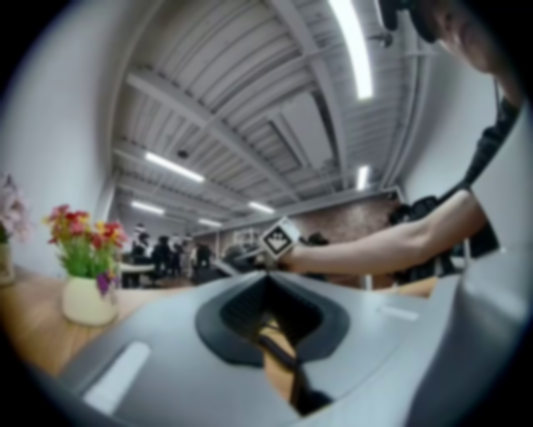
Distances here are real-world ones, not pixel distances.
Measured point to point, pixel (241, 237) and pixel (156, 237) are 3.52 m apart.
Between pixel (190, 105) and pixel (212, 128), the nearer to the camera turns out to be pixel (190, 105).
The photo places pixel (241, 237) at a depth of 4.69 m.
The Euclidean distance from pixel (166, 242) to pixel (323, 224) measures 4.24 m.
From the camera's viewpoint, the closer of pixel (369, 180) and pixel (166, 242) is pixel (166, 242).
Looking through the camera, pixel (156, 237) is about 4.05 m away.
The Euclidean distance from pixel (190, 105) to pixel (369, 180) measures 4.71 m.
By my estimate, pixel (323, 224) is 3.78 m from the camera.
